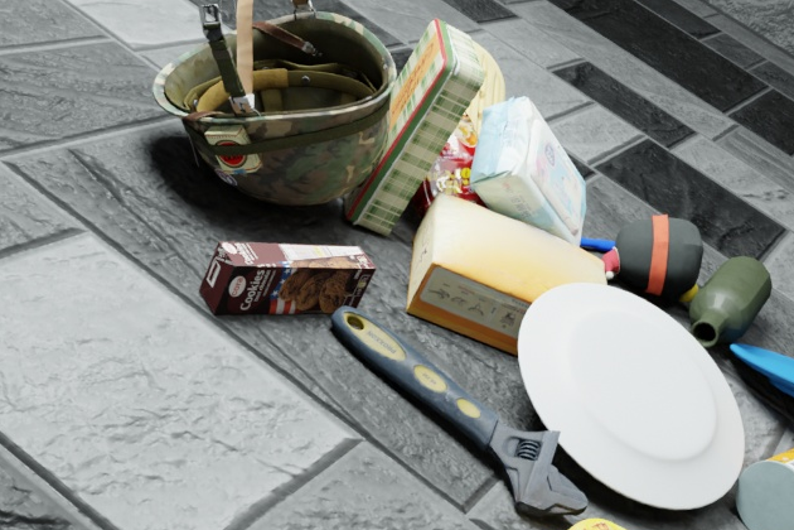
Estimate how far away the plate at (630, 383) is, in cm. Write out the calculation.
Edges: (535, 299), (727, 493)
Real span ≈ 24.7 cm
Span in the image = √((727 − 535)² + (493 − 299)²) = 273 px
Focal length ≈ 1160 px
Depth = focal length × real span ÷ span in the image = 1160 × 24.7 ÷ 273 = 105.0 cm
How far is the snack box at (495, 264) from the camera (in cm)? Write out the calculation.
Edges: (426, 212), (607, 283)
Real span ≈ 19.2 cm
Span in the image = √((607 − 426)² + (283 − 212)²) = 194 px
Depth = focal length × real span ÷ span in the image = 1160 × 19.2 ÷ 194 = 114.8 cm
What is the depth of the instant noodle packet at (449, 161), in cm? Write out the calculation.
Edges: (466, 113), (466, 200)
Real span ≈ 9.4 cm
Span in the image = 200 − 113 = 87 px
Depth = focal length × real span ÷ span in the image = 1160 × 9.4 ÷ 87 = 125.3 cm
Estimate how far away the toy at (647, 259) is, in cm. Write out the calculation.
Edges: (602, 258), (702, 258)
Real span ≈ 11.6 cm
Span in the image = 702 − 602 = 100 px
Depth = focal length × real span ÷ span in the image = 1160 × 11.6 ÷ 100 = 134.6 cm
